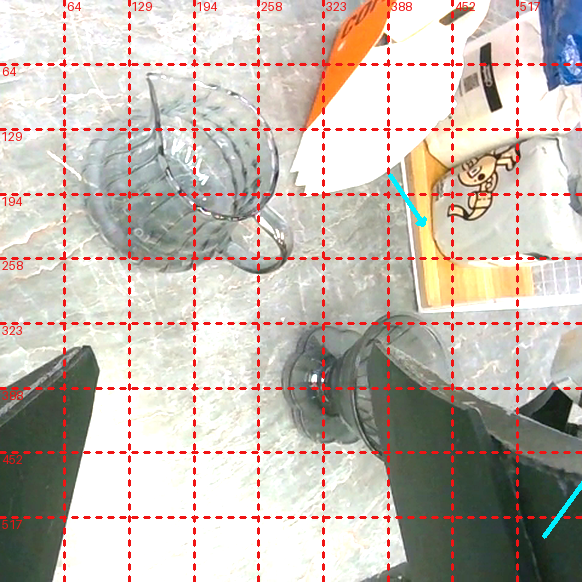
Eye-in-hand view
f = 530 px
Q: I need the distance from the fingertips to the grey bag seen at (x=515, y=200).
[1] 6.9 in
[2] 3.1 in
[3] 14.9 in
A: [3]
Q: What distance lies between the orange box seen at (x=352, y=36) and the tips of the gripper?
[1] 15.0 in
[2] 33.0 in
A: [1]
